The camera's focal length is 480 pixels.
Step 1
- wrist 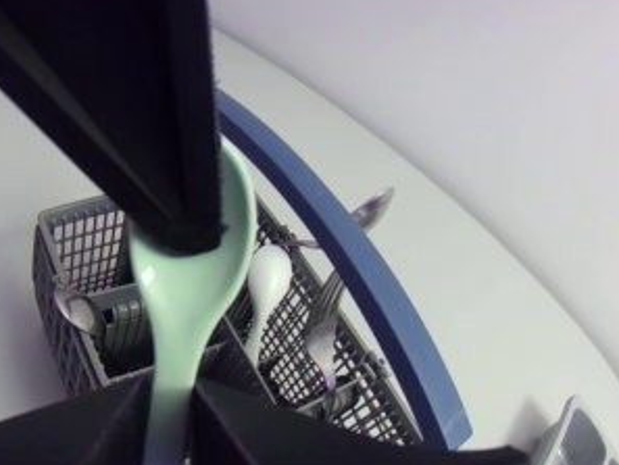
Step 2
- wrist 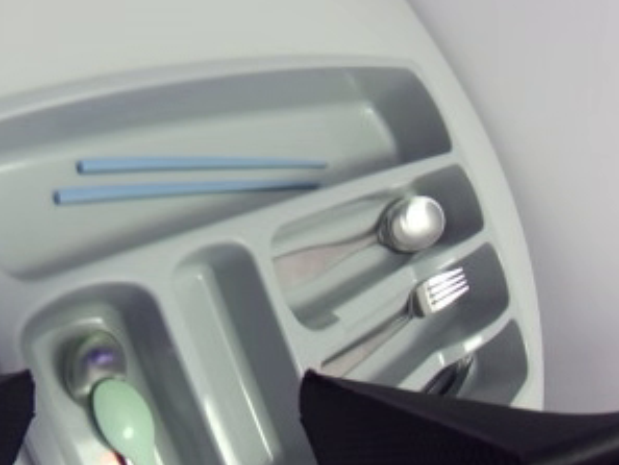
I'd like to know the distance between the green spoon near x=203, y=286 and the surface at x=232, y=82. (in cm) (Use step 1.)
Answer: ~66.0 centimetres
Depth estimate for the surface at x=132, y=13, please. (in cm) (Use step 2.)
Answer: ~27.2 centimetres
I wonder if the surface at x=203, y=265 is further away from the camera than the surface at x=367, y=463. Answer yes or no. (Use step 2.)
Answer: yes
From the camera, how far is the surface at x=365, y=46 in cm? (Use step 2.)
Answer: ~45.4 centimetres
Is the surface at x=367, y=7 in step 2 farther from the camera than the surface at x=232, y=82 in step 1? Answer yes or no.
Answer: no
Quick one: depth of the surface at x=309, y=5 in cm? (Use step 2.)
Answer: ~41.6 centimetres
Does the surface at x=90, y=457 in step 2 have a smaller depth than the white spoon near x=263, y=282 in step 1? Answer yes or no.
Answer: yes
